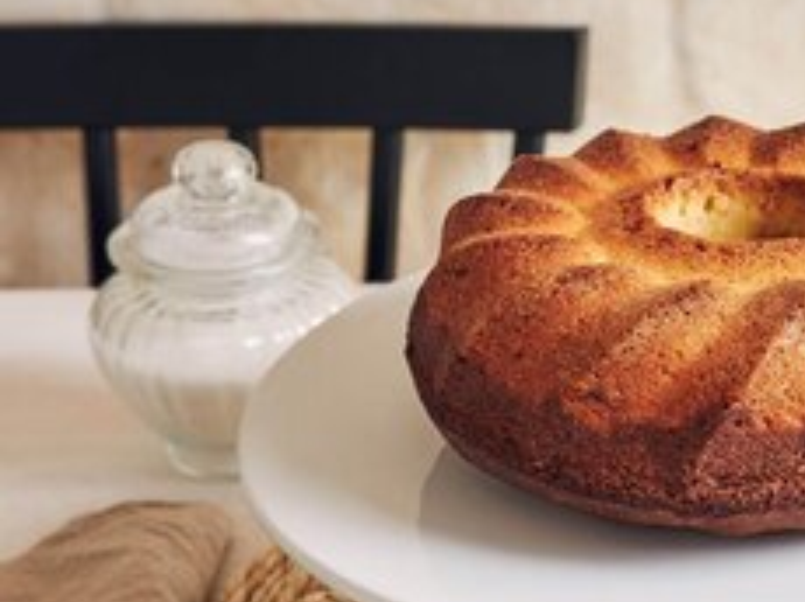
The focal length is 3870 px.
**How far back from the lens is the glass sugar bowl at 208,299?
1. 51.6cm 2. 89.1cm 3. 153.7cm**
3. 153.7cm

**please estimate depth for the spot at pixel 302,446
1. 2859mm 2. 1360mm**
2. 1360mm

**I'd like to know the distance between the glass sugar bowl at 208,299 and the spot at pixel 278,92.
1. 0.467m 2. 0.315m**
2. 0.315m

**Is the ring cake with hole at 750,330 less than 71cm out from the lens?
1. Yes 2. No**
2. No

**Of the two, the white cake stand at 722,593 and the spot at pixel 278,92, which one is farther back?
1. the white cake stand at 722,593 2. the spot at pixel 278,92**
2. the spot at pixel 278,92

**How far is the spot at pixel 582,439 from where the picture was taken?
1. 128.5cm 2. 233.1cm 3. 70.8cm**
1. 128.5cm

